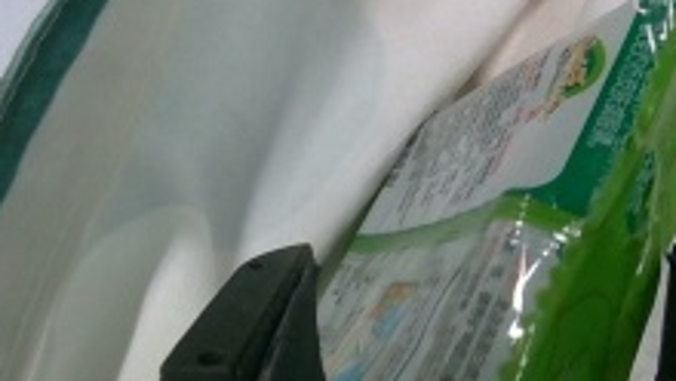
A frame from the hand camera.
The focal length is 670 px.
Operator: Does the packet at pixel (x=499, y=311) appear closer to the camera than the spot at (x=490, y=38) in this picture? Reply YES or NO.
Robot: YES
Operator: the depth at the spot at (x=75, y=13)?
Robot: 0.131m
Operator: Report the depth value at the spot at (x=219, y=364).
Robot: 0.073m
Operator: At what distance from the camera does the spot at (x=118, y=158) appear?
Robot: 0.151m
